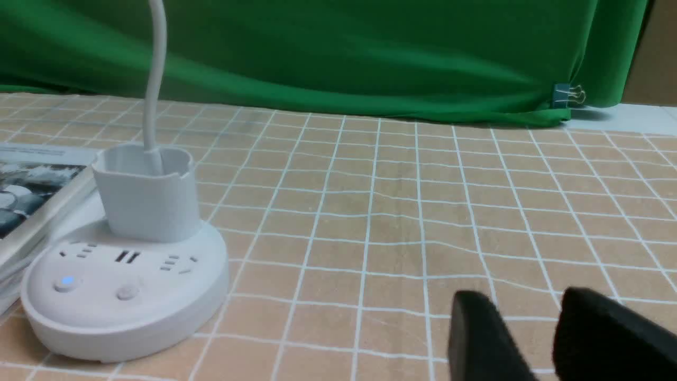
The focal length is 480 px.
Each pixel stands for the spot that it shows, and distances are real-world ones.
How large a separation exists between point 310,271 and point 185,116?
334mm

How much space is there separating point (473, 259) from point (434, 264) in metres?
0.034

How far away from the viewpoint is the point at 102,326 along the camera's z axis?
293 millimetres

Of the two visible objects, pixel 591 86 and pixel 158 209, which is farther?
pixel 591 86

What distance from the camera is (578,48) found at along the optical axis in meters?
0.580

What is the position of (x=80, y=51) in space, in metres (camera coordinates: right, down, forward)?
(-0.347, -0.192, 0.624)

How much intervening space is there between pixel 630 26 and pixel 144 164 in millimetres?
564

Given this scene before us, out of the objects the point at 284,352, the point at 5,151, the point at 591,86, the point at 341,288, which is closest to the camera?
the point at 284,352

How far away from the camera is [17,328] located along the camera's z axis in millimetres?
319

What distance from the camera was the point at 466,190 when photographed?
0.476m

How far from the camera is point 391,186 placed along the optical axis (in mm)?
479

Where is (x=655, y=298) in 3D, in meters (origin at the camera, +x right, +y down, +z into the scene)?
(0.231, 0.075, 0.362)

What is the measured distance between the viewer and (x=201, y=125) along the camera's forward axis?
0.584 m

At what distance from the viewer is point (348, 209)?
1.451 feet

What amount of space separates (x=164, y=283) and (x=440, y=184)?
280mm

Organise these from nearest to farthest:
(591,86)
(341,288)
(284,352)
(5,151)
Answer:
1. (284,352)
2. (341,288)
3. (5,151)
4. (591,86)

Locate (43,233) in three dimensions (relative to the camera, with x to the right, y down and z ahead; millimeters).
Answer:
(-233, 26, 368)

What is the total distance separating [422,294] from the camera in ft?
1.164

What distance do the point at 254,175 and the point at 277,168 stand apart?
27mm

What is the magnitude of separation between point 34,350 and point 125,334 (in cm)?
6.6

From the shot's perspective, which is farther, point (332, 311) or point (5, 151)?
point (5, 151)

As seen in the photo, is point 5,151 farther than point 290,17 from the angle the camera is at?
No

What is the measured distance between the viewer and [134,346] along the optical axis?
11.79 inches
